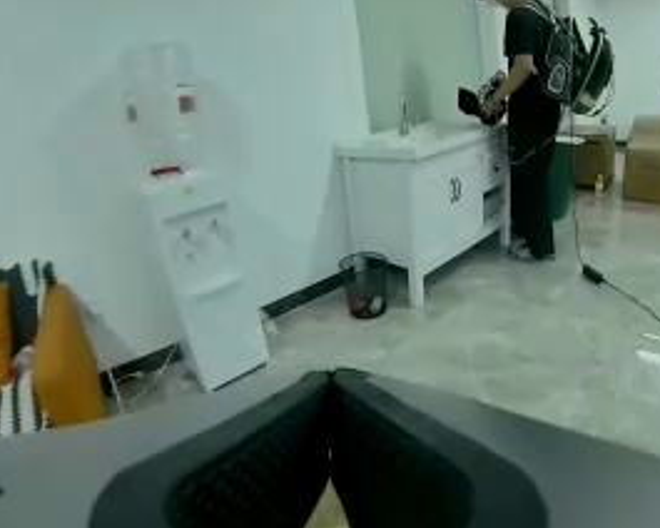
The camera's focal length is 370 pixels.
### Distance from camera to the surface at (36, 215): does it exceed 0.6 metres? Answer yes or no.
yes

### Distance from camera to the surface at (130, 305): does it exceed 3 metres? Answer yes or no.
no

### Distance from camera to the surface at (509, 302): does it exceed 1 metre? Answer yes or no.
yes

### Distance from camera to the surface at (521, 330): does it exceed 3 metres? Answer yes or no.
no

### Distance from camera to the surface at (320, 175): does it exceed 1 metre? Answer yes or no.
yes

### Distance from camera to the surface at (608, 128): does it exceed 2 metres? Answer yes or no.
yes

